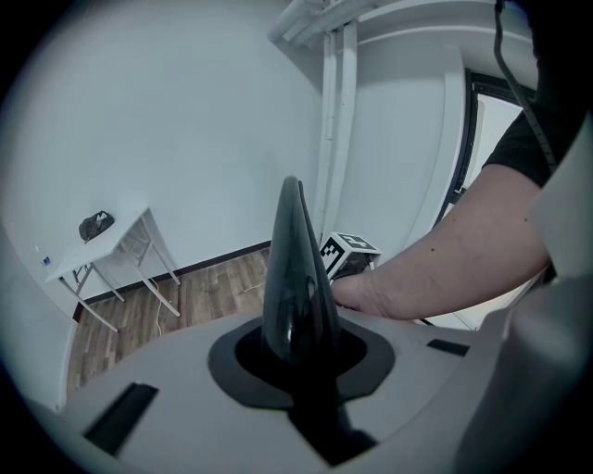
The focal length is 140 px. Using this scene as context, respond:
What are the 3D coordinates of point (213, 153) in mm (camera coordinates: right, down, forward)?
(-622, -630, 867)

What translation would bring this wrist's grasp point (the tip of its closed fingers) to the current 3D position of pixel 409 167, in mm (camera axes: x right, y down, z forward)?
(697, -495, 578)

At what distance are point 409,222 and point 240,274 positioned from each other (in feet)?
4.772

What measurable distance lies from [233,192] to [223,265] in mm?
754

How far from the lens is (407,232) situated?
838mm

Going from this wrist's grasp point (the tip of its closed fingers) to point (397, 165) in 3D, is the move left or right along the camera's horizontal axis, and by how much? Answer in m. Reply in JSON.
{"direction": "right", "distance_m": 0.656}

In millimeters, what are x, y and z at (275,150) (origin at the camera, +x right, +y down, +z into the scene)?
(-183, -752, 1091)

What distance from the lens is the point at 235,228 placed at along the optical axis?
4.209 ft

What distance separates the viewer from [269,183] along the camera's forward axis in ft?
4.018

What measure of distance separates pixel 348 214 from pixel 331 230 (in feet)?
0.760

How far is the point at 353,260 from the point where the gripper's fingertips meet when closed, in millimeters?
114

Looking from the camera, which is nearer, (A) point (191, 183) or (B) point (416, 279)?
(B) point (416, 279)

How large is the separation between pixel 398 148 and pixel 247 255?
1621mm

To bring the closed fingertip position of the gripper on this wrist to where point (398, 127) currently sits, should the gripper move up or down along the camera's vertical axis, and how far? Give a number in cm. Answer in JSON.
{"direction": "up", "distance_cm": 75.0}

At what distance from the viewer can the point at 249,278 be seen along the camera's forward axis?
4.047 ft

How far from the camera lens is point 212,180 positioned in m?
0.964

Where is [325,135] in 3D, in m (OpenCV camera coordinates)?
(0.213, -0.754, 0.894)

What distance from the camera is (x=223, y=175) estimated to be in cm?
99.1

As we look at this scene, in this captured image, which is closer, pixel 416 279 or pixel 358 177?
pixel 416 279

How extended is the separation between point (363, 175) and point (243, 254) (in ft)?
4.526

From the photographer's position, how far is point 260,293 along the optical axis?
43.78 inches

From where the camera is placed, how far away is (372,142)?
0.823m

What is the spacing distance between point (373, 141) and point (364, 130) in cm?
12.0

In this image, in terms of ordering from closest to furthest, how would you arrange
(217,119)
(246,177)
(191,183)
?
(217,119), (191,183), (246,177)

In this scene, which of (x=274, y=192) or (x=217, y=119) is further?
(x=274, y=192)

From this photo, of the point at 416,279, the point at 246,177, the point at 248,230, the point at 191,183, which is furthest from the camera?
the point at 248,230

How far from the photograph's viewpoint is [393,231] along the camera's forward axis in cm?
93.2
